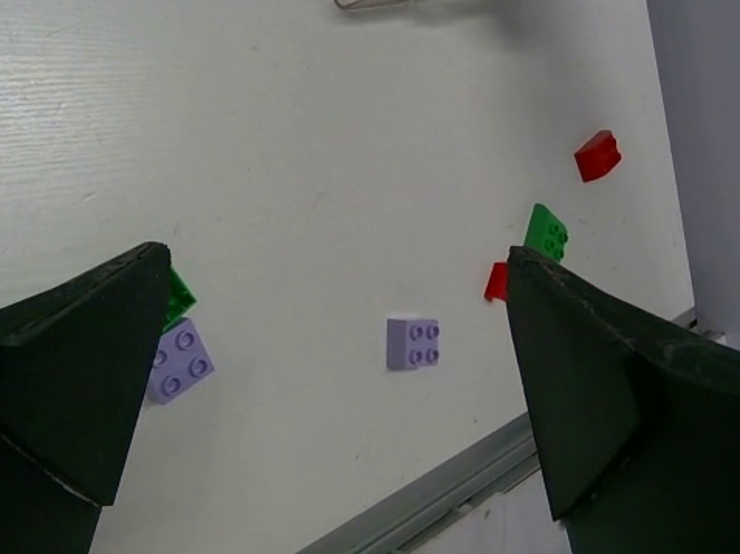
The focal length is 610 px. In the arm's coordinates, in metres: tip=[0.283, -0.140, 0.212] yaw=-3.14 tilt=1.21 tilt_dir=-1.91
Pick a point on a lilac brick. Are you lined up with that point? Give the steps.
Lilac brick: at (411, 338)
Where the gripper would land if lowered vertically: (79, 282)
Gap right in the image ~ 0.210 m
Gap up in the image ~ -0.031 m
Image right, in the arm's axes = (cos(yaw), sin(yaw)) = (cos(-3.14), sin(-3.14)) = (-1.000, -0.002)
Image up, in the arm's axes = (-sin(yaw), cos(yaw)) = (0.002, -1.000)
Move = gap right * image right + gap up * image up = 0.210 * (-1.000, -0.002) + (-0.031) * (0.002, -1.000) = (-0.210, 0.031) m
New position = tip + move = (0.283, -0.140) + (-0.210, 0.031) = (0.073, -0.109) m
Distance to move = sqrt((-0.210)**2 + 0.031**2) = 0.212 m
Lined up (within 0.02 m)? 0.212 >= 0.02, so no
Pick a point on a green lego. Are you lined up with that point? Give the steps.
Green lego: at (545, 231)
Where the gripper would land if lowered vertically: (79, 282)
Gap right in the image ~ 0.376 m
Gap up in the image ~ 0.055 m
Image right, in the arm's axes = (cos(yaw), sin(yaw)) = (cos(-3.14), sin(-3.14)) = (-1.000, -0.002)
Image up, in the arm's axes = (-sin(yaw), cos(yaw)) = (0.002, -1.000)
Move = gap right * image right + gap up * image up = 0.376 * (-1.000, -0.002) + 0.055 * (0.002, -1.000) = (-0.376, -0.056) m
New position = tip + move = (0.283, -0.140) + (-0.376, -0.056) = (-0.093, -0.196) m
Distance to move = sqrt((-0.376)**2 + (-0.056)**2) = 0.380 m
Lined up (within 0.02 m)? 0.380 >= 0.02, so no
